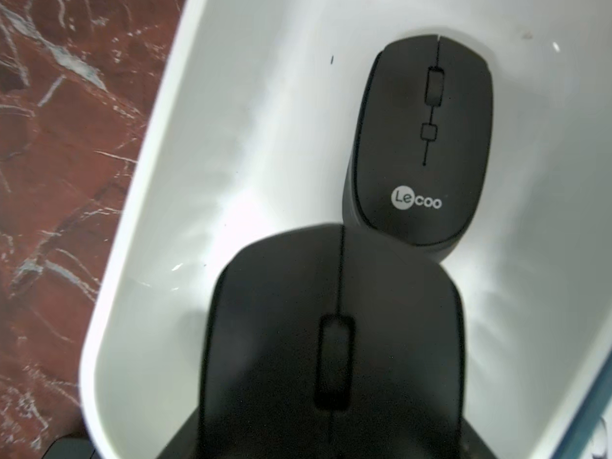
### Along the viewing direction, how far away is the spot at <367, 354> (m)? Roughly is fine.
Looks like 0.07 meters.

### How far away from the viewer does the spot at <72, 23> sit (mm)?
The camera is 179 millimeters from the spot at <72, 23>.

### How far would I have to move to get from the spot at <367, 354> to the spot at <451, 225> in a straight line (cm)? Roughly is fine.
roughly 9 centimeters

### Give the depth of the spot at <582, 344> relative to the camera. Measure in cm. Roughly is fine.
That's 11 centimeters.

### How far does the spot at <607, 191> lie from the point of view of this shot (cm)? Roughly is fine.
About 11 centimeters.

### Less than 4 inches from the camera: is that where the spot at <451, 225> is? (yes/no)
No.

